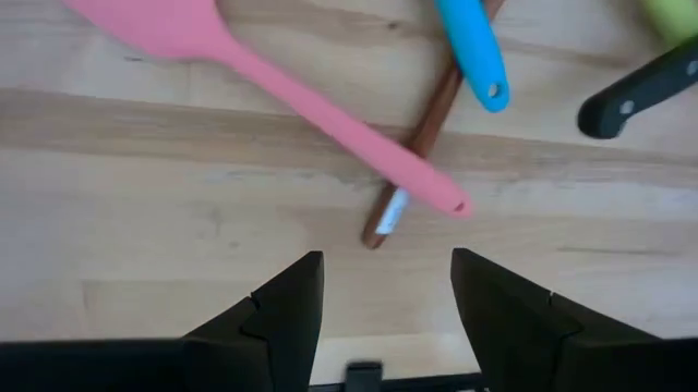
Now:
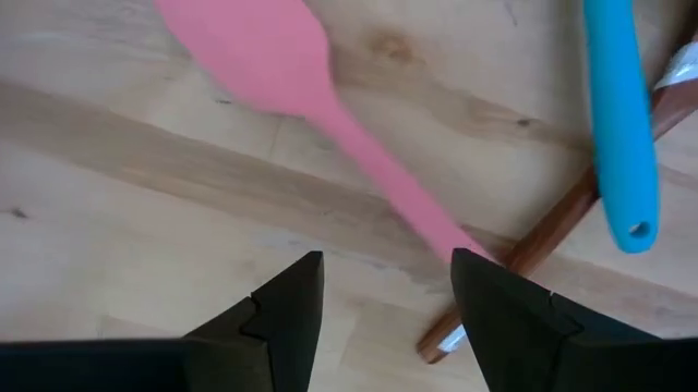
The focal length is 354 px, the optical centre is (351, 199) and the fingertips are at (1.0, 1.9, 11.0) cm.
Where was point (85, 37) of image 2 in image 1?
out of view
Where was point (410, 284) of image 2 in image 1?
[340, 186]
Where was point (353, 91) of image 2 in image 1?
[241, 26]
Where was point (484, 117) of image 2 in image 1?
[358, 27]
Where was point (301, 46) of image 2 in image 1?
out of view
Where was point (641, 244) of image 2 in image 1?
[500, 102]
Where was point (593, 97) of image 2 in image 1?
out of view
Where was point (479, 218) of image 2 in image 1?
[380, 115]
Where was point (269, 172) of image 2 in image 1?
[192, 115]
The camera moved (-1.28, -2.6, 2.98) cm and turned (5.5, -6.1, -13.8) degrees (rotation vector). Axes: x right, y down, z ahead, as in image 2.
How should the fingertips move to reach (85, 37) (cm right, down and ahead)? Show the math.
In image 1: out of view, so can't triangulate
Depth: about 12.4 cm
Right of the camera: about -9.5 cm
Down from the camera: about -5.8 cm
From the fingertips = (right, down, depth) - fingertips = (-9.5, -5.8, 12.4) - (1.0, 1.9, 11.0) = (-10.5, -7.7, 1.4) cm
Would the fingertips close on that exact spot? no
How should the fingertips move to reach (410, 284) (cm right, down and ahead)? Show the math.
In image 1: (340, 186)
Lens distortion: small
With the camera's turn undone = (340, 186) rotated by (-5.5, 6.1, 13.8) degrees = (377, 222)
Shift in y = 222 - 284 = -62 px
Pixels from centre = 222 - 199 = 23 px
Depth = (focal length * move down - pixels from centre * move ahead) / shift = (354 * (-2.6) - 23 * 2.98) / (-62) = (-920.4 - 68.54) / (-62) = -988.94 / (-62) = 16.0 cm
Right of the camera = (x - centre x) * depth / focal length = (410 - 351) * 16.0 / 354 = 2.7 cm
Down from the camera = (y - centre y) * depth / focal length = (284 - 199) * 16.0 / 354 = 3.8 cm
From the fingertips = (right, down, depth) - fingertips = (2.7, 3.8, 16.0) - (1.0, 1.9, 11.0) = (1.7, 1.9, 5.0) cm
Would the fingertips close on that exact spot? no
